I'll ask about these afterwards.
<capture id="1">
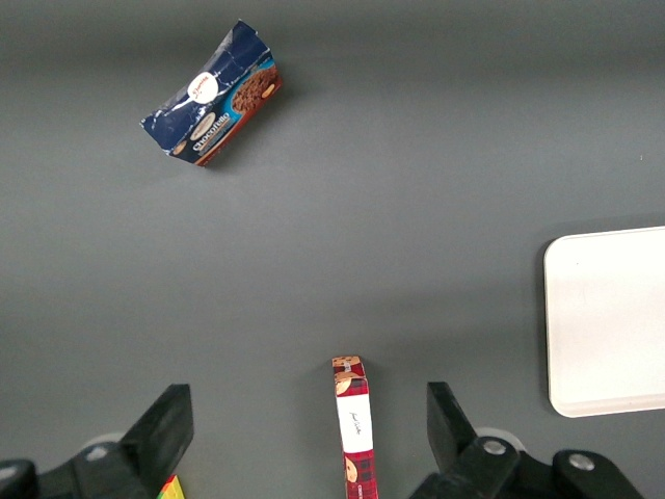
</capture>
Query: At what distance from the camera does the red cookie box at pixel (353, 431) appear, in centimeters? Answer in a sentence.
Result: It's 50.8 cm away.
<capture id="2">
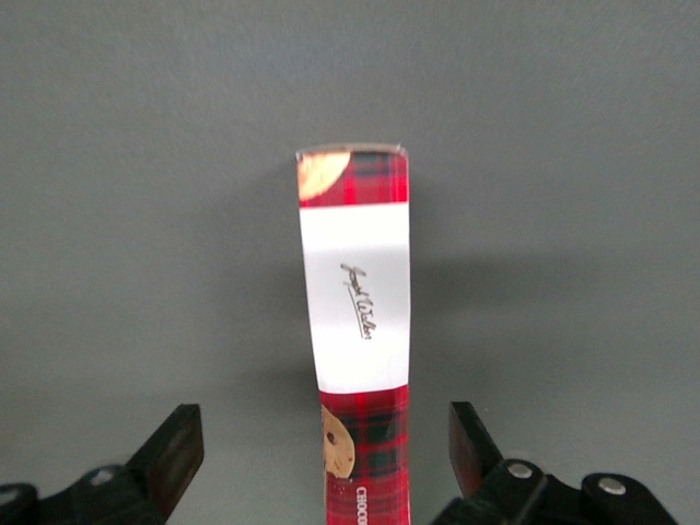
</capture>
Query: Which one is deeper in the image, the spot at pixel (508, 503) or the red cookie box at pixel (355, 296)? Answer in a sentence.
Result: The farther one is the red cookie box at pixel (355, 296).
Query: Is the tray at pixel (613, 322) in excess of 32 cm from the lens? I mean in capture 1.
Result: Yes.
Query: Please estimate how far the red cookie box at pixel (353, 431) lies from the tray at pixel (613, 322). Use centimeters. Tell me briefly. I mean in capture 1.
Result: About 40.4 cm apart.
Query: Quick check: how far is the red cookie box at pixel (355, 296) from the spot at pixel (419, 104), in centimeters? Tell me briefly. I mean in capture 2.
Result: Close to 11.9 cm.
